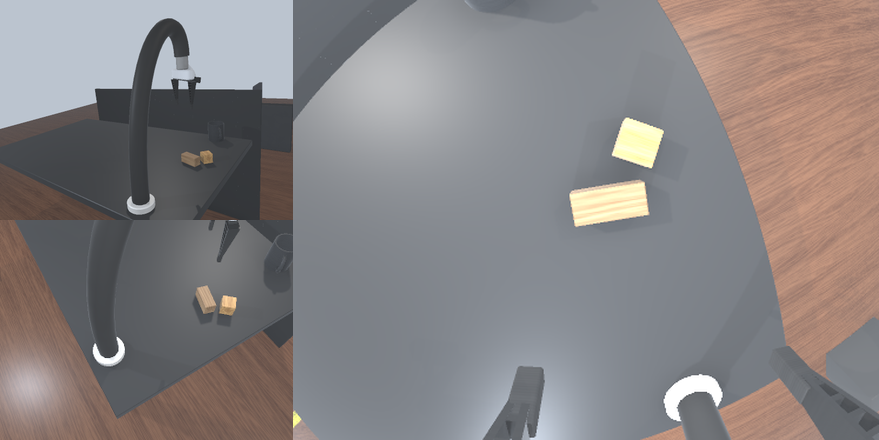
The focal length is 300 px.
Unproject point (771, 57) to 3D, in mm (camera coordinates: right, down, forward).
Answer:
(664, -585, 835)

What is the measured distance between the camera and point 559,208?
0.347m

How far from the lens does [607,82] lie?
1.036ft

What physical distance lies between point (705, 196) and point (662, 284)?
0.118m

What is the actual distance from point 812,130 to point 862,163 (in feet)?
1.129

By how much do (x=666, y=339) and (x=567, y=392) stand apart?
16.9 cm

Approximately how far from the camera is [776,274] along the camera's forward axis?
0.999 metres

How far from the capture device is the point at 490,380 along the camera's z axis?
1.327ft

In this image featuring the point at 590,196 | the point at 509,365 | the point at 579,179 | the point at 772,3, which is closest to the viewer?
the point at 590,196

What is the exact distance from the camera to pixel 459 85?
32.0 centimetres

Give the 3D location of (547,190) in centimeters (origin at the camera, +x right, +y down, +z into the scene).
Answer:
(-4.4, -3.4, 34.3)

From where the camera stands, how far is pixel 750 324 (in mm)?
373

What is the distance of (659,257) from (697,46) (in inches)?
33.06

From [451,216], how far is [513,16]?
261 millimetres

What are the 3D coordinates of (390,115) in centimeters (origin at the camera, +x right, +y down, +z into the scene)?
(-25.8, -13.8, 32.8)

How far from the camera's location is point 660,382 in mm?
396

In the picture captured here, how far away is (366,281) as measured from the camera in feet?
1.244

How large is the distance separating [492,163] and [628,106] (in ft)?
0.554

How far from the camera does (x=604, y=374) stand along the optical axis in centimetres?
39.4

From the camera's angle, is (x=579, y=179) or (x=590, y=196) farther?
(x=579, y=179)

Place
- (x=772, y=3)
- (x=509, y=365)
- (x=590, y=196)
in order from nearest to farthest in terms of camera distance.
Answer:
1. (x=590, y=196)
2. (x=509, y=365)
3. (x=772, y=3)
